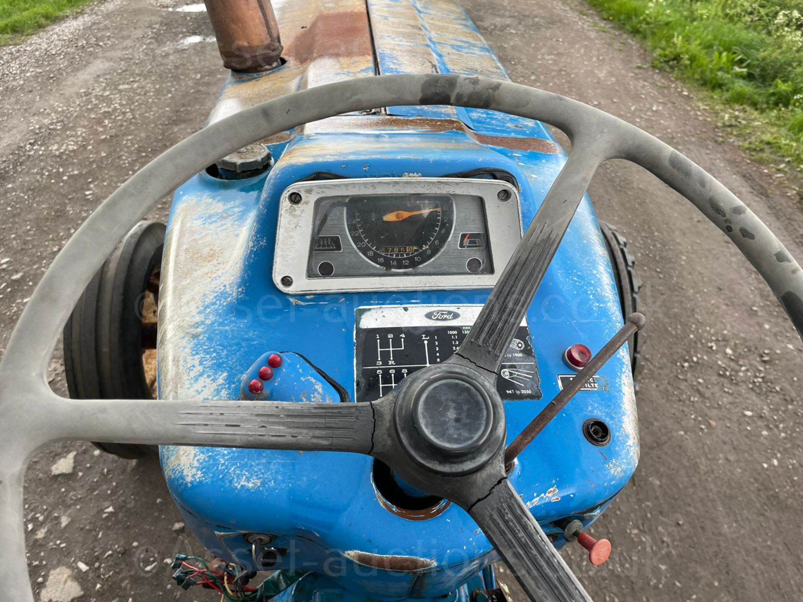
Input: Does the steering wheel spoke at pixel x=222, y=424 or the gauge needle at pixel x=406, y=214 sit farther from the camera? Reply in plain English.
Output: The gauge needle is farther.
Input: How far into the scene is the black hub cap at pixel x=450, y=419, counting from the camera? Reply in plain English.
Output: The camera is 454 mm from the black hub cap at pixel x=450, y=419.
Input: How far does the black hub cap at pixel x=450, y=419 sit from the steering wheel spoke at pixel x=222, y=424? Reply in plain English.
Output: About 140 mm apart.
Input: Estimate the camera's range to the gauge chrome bezel at pixel x=410, y=281. Reply in plain English.
Output: Roughly 723 mm.
Input: distance camera the surface at x=406, y=517
Reply in plain English.
Output: About 589 mm from the camera.
Input: What distance is there between the gauge needle at pixel x=406, y=214 and the gauge chrome bezel at pixel x=410, y=281? Reply in plain English.
Output: That's roughly 66 mm.
